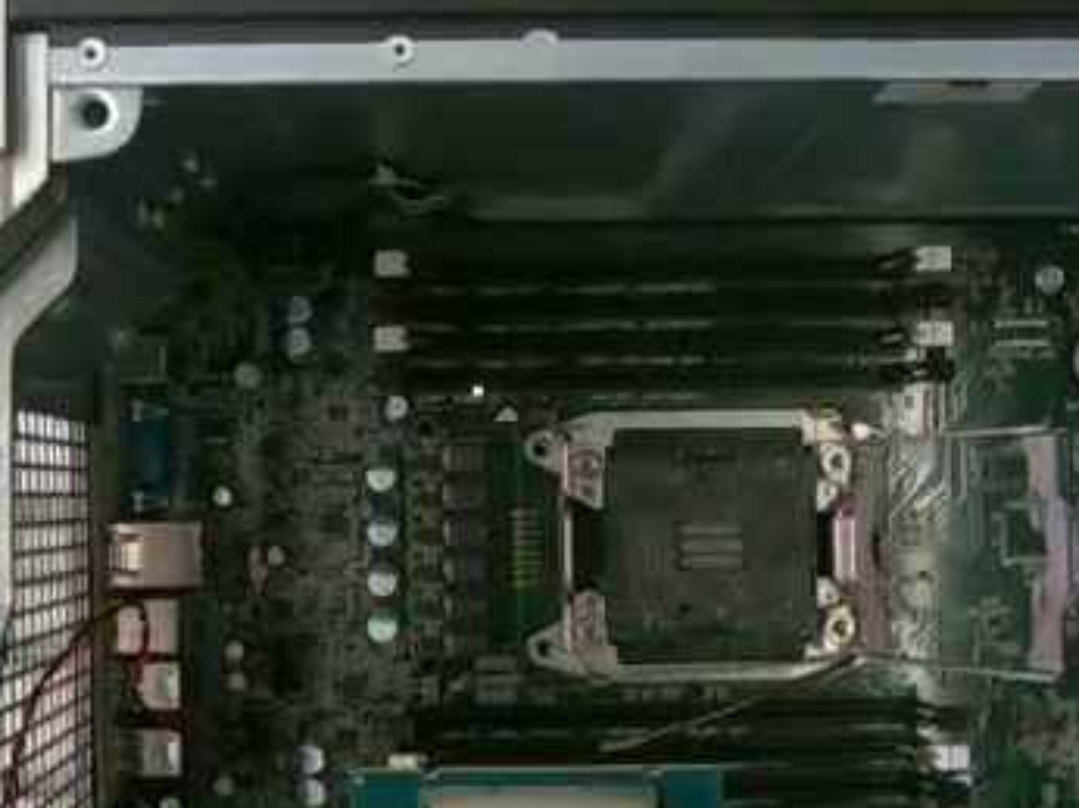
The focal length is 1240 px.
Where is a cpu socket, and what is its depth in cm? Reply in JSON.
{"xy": [712, 525], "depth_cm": 34.9}
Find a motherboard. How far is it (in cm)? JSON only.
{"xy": [824, 525], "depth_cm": 34.7}
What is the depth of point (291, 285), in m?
0.352
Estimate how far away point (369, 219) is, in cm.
34.6
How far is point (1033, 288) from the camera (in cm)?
35.4
